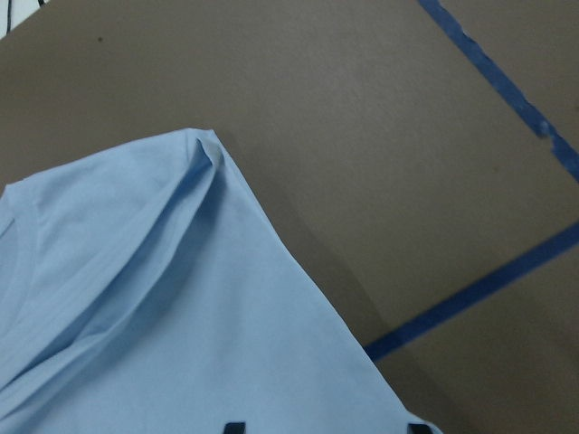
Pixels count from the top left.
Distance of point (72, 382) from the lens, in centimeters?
29
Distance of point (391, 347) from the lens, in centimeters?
23
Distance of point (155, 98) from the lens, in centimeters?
32
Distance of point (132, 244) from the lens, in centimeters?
29
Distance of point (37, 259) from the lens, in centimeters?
32
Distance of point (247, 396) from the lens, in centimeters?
25
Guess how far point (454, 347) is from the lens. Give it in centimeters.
23
